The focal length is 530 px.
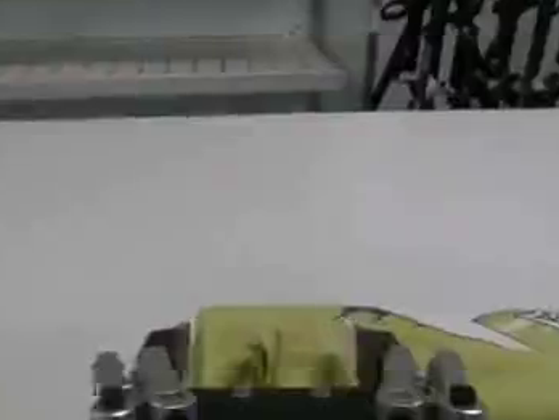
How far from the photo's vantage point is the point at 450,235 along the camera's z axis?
39.2 cm

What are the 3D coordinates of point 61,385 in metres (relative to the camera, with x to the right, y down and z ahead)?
(-0.106, 0.085, 0.249)

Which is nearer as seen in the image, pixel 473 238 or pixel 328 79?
pixel 473 238

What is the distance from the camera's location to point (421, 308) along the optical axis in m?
0.315

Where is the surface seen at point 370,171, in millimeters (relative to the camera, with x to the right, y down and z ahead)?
(81, -35, 491)

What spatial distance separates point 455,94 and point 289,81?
36.8 centimetres

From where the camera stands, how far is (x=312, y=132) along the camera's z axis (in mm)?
577

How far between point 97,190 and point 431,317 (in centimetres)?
28.5

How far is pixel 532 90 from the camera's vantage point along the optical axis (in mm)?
1303

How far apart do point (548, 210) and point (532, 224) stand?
1.35 inches

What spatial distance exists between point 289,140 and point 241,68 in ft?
2.030

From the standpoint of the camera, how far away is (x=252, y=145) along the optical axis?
0.540 meters

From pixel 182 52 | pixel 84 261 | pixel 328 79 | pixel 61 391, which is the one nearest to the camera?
pixel 61 391

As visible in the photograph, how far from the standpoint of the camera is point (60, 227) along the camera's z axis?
382mm

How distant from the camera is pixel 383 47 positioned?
4.830 feet

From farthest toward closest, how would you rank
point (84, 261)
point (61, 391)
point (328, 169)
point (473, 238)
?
1. point (328, 169)
2. point (473, 238)
3. point (84, 261)
4. point (61, 391)

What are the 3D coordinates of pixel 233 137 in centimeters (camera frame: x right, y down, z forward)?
(-4.9, -7.6, 55.6)

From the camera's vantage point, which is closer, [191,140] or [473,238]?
[473,238]

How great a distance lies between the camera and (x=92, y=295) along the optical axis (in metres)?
0.312

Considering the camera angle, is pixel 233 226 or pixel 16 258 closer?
pixel 16 258

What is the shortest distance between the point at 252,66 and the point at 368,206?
2.561 ft

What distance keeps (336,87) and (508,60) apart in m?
0.457

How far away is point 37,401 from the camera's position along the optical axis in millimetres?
239
